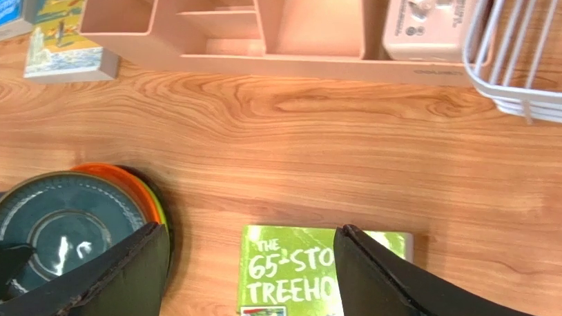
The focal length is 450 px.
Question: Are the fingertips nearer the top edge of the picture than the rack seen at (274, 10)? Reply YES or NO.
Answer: NO

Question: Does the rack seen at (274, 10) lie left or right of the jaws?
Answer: right

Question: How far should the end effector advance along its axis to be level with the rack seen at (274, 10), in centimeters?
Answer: 25.0 centimeters

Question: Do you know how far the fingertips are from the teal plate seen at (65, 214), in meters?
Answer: 0.299 meters

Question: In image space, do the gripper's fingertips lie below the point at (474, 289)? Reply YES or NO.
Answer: NO

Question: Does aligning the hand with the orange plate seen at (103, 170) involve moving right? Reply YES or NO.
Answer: NO

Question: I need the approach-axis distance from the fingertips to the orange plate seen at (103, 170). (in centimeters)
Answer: 19.9 centimeters

